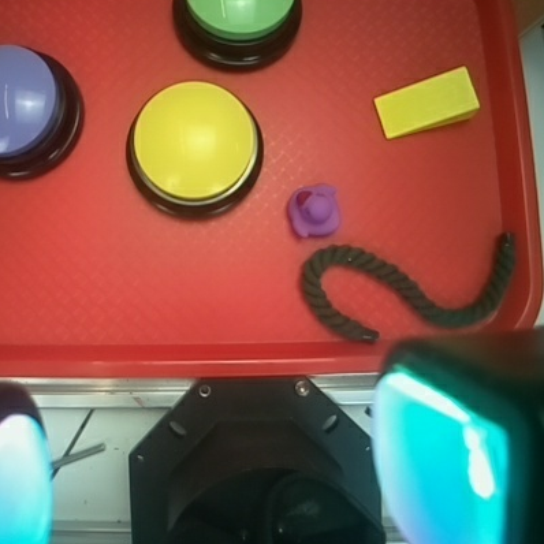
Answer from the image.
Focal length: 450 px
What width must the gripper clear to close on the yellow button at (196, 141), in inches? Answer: Around 3.1 inches across.
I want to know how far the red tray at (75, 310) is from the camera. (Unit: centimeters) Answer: Looks like 29.1 centimeters.
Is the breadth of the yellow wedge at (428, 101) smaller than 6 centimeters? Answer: yep
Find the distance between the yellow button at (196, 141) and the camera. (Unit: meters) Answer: It's about 0.268 meters away.
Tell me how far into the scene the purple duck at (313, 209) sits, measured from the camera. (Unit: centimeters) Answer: The purple duck at (313, 209) sits about 27.6 centimeters away.
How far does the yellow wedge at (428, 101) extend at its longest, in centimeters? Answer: It measures roughly 6.4 centimeters.
